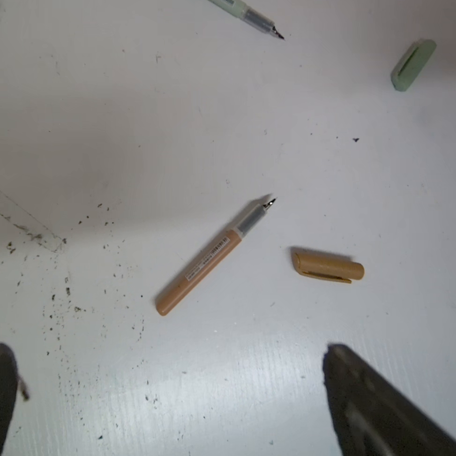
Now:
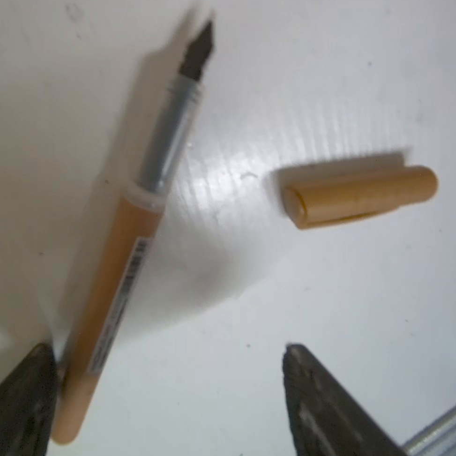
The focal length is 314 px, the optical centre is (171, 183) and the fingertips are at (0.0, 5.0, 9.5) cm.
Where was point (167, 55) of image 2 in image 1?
[257, 201]
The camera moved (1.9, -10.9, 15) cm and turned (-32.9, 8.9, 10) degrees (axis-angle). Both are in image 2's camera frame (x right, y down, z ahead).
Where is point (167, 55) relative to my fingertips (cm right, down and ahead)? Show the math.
Match in image 1: (257, 201)
Lens distortion: small, but non-square pixels can throw off triangulation
Depth by eye ~ 7.5 cm
Right of the camera ~ -0.1 cm
Down from the camera ~ -2.9 cm
From the fingertips = (right, down, depth) - fingertips = (-0.1, -2.9, 7.5) - (0.0, 5.0, 9.5) = (-0.1, -7.9, -2.0) cm
Between the fingers? no
